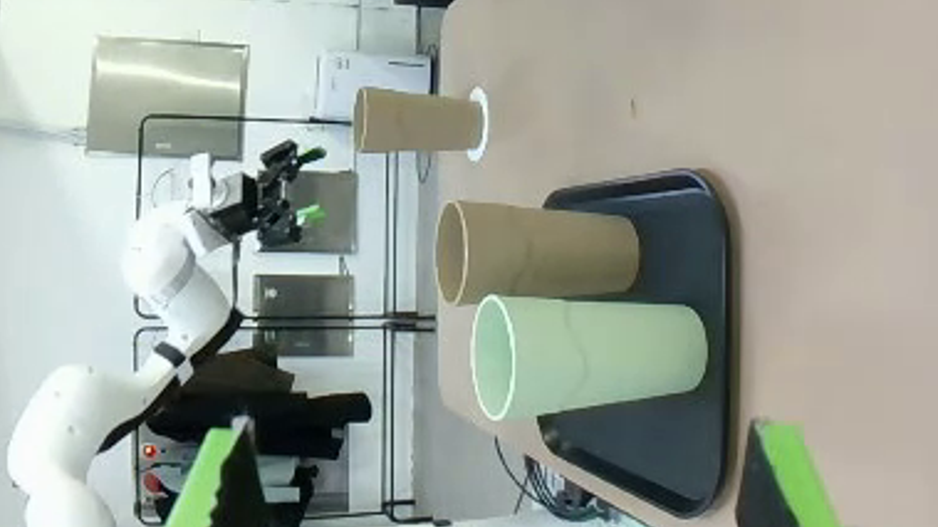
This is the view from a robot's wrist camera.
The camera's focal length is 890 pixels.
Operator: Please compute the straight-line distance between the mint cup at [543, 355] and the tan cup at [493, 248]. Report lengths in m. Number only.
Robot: 0.124
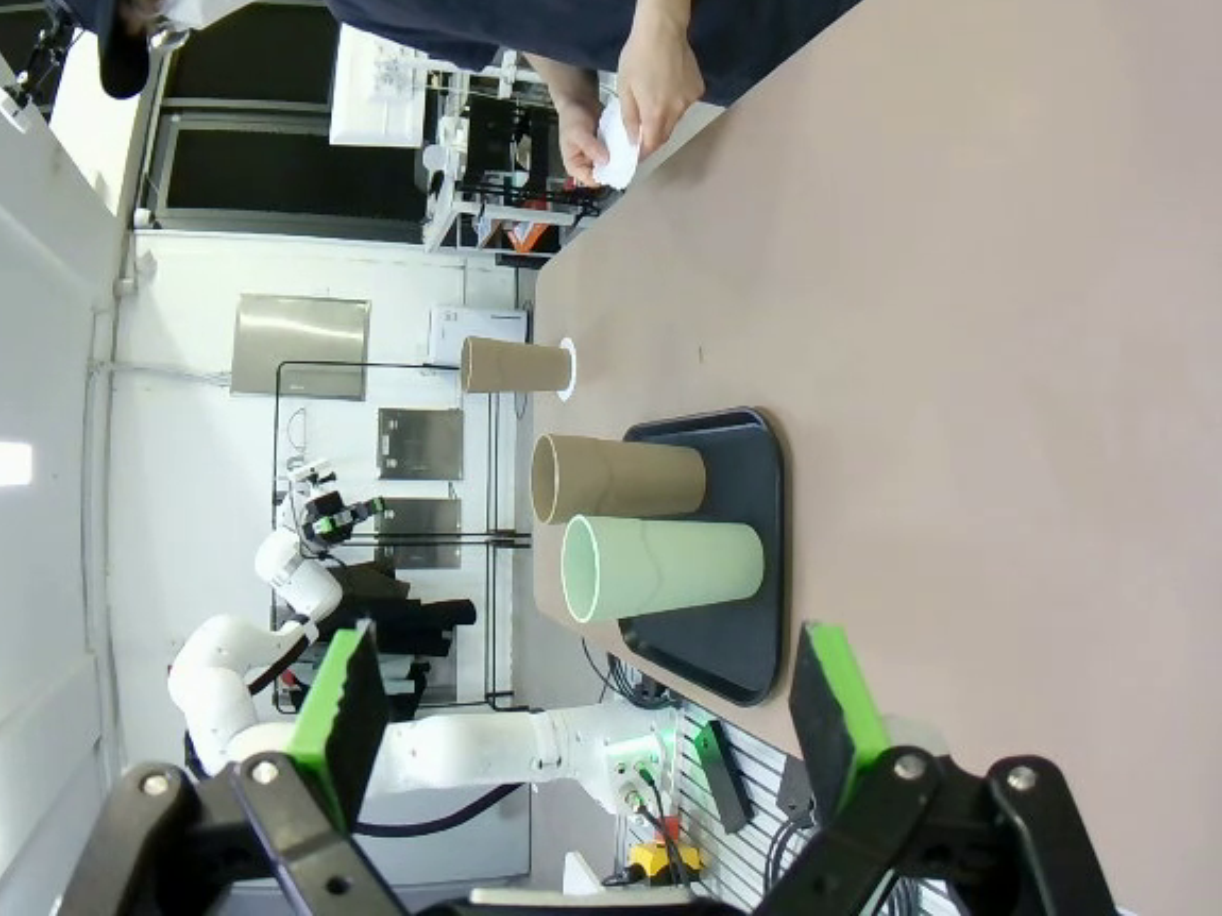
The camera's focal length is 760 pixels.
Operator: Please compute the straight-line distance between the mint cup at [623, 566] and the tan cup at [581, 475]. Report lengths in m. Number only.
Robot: 0.124
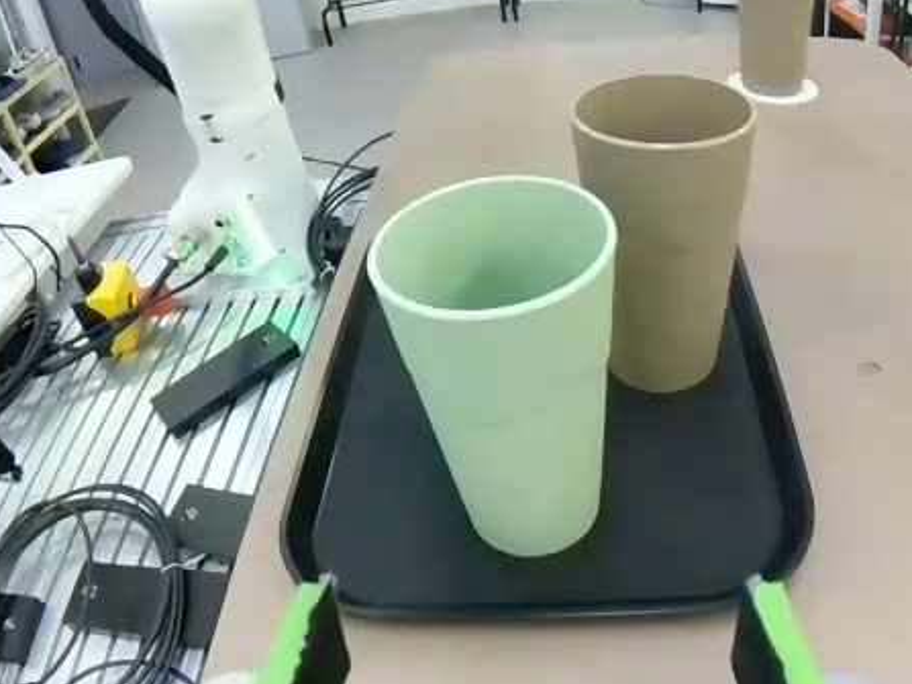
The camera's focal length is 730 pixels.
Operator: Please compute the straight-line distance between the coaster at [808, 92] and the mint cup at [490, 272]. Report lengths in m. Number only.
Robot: 0.565
